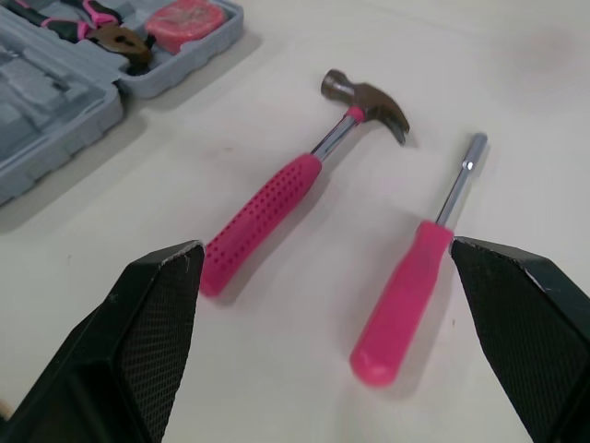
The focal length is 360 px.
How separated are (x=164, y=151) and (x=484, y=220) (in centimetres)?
19.5

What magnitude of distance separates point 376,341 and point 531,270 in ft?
0.281

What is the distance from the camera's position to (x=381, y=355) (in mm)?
143

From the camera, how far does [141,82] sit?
246 mm

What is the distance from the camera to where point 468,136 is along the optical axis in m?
0.231

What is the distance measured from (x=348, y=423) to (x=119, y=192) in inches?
6.83

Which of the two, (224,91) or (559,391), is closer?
(559,391)

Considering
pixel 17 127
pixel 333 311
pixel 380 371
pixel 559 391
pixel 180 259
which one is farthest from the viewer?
pixel 17 127

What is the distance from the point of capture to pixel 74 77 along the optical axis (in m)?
0.248

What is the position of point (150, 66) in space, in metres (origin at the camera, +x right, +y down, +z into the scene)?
(-0.108, -0.117, 0.267)

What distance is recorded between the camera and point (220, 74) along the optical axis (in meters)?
0.266

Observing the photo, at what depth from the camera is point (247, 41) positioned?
289mm

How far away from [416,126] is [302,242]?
115mm

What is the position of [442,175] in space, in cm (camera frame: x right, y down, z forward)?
(8.8, -2.8, 21.3)

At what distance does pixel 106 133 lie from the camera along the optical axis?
0.774 feet

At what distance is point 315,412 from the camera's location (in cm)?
14.8

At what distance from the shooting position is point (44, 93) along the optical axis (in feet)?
0.792

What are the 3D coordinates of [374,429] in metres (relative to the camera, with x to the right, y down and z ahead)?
(0.032, 0.083, 0.143)

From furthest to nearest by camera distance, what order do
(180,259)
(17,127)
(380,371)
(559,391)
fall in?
(17,127) → (380,371) → (180,259) → (559,391)

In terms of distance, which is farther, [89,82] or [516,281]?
[89,82]

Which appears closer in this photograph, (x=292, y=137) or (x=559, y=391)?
(x=559, y=391)

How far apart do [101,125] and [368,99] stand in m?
0.176

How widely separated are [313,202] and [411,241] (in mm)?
58
